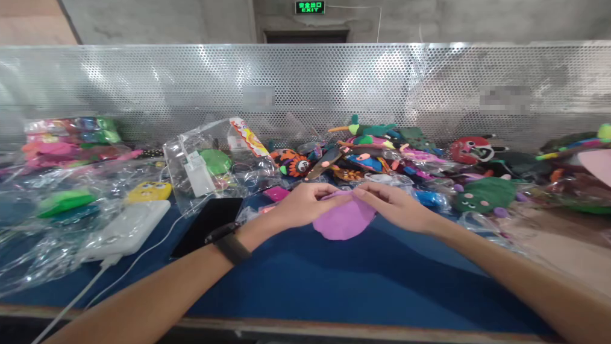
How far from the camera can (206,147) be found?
2.148 ft

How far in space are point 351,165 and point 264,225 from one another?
1.574ft

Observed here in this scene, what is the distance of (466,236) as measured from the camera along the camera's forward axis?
25.2cm

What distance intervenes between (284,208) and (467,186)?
0.439 m

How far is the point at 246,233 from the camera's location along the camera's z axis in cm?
25.5

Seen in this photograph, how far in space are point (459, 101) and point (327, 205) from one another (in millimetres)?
661

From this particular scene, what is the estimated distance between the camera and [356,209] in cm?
32.1

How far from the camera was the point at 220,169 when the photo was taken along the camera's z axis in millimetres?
555

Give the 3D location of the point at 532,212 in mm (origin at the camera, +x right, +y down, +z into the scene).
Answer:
(490, 115, 414)

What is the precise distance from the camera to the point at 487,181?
428 millimetres

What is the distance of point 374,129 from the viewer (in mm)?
561

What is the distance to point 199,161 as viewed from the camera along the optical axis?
457 millimetres

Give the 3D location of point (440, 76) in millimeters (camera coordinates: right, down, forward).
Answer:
(418, -390, 547)

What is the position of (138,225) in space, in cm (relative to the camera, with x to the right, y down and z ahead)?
(-27.3, 11.5, 32.5)

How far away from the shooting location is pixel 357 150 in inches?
22.08
